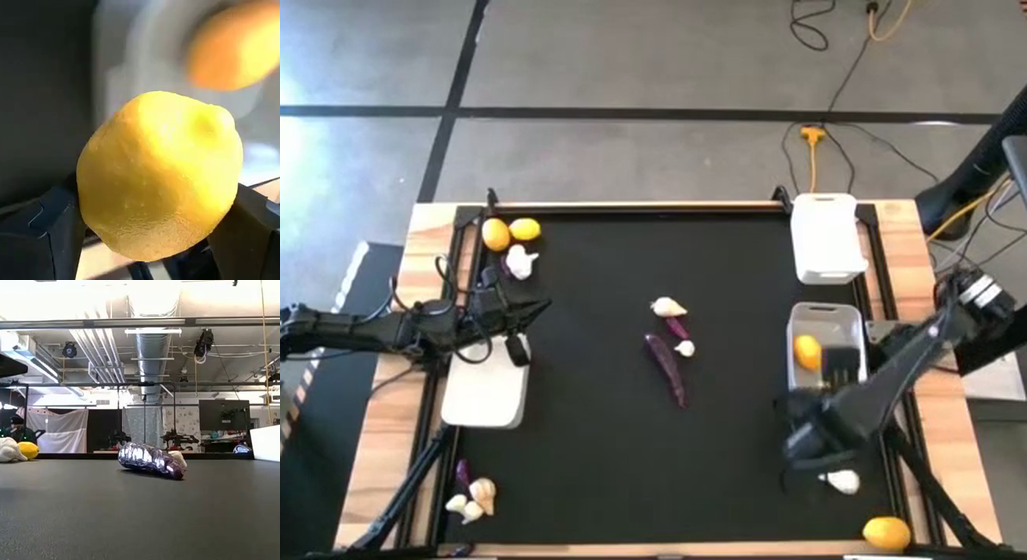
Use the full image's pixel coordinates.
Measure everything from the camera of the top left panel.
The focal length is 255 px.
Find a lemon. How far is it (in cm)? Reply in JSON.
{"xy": [161, 175], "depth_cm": 6.9}
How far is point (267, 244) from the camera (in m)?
0.06
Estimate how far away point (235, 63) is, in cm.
17.8
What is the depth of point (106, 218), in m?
0.08
